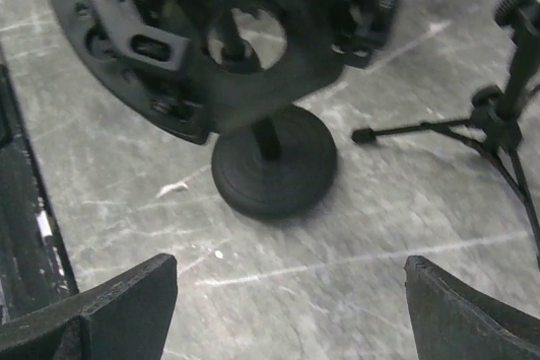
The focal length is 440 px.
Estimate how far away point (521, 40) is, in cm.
23.7
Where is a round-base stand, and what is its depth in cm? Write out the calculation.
Position in the image: (271, 188)
Opposite edges: (219, 193), (334, 143)
Apparent size = √((334 - 219)² + (193 - 143)²) = 125 px
Actual size ≈ 10.9 cm
Depth = focal length × actual size / apparent size = 440 × 10.9 / 125 = 38.4 cm
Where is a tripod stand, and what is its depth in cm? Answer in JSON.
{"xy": [526, 15], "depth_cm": 23.0}
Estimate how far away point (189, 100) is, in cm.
15.1
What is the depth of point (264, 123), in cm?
33.2
